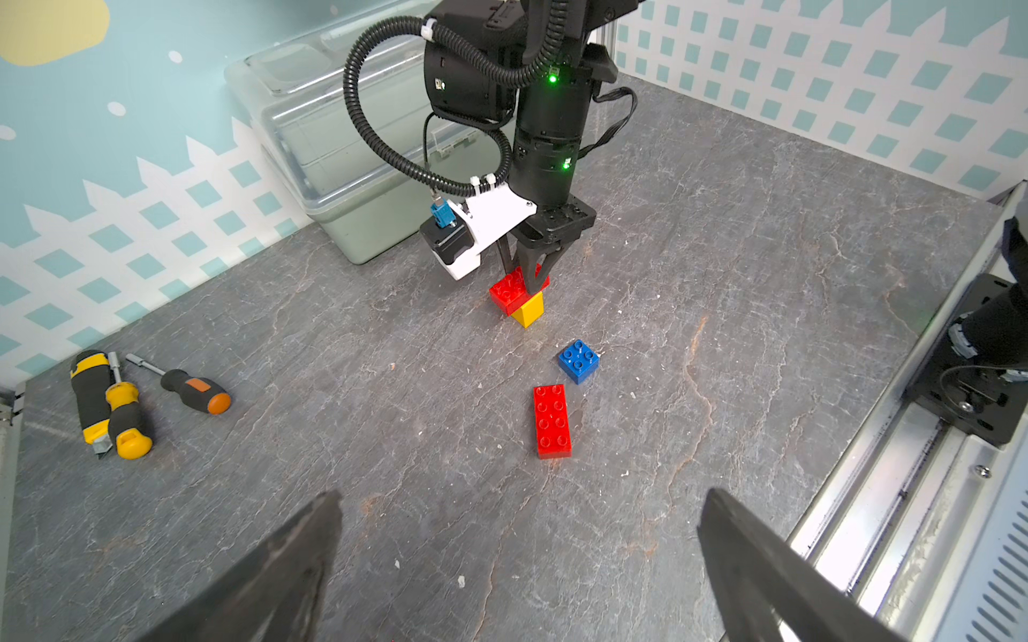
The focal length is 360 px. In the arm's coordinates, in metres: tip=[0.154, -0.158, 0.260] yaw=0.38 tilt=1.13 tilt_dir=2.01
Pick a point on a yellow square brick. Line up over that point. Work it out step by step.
Yellow square brick: pixel (528, 315)
Spot straight below the gripper: (558, 578)
Gap right in the picture ≈ -0.017 m
Gap up in the picture ≈ 0.235 m
Picture right, in the arm's axes = (cos(yaw), sin(yaw)) = (cos(0.38), sin(0.38)) = (0.929, 0.371)
Picture up, in the arm's axes = (-sin(yaw), cos(yaw)) = (-0.371, 0.929)
Move = gap right × picture right + gap up × picture up = -0.017 × (0.929, 0.371) + 0.235 × (-0.371, 0.929) = (-0.103, 0.212) m
Target = tip + move = (0.154, -0.158) + (-0.103, 0.212) = (0.051, 0.054) m
Length of the move = √((-0.103)² + 0.212²) = 0.236 m
Lined up before the move (within 0.02 m)? 0.236 ≥ 0.02, so no
